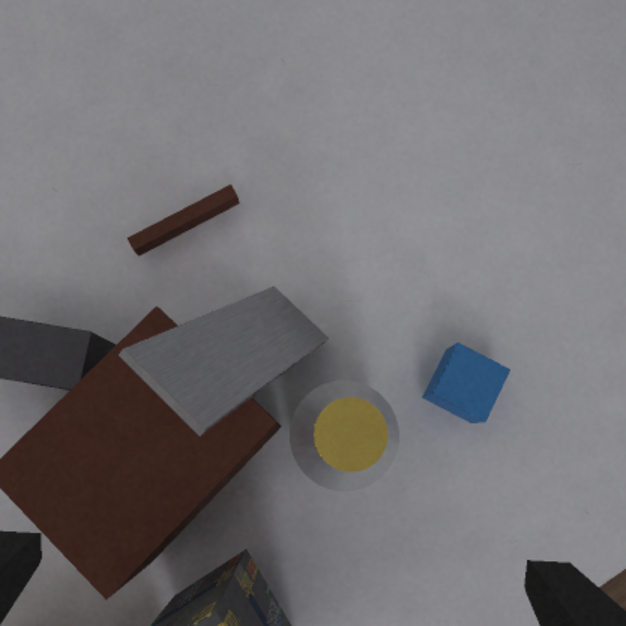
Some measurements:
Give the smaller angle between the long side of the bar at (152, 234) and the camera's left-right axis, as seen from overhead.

29°

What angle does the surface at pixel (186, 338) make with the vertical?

30°

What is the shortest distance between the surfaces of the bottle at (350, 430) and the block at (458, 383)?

1.3 inches

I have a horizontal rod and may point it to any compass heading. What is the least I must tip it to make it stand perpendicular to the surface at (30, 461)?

90°

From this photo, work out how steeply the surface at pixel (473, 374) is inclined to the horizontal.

0°

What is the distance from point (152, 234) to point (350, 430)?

8.0 inches

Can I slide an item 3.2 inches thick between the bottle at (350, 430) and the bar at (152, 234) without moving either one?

Yes

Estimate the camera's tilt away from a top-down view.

11°

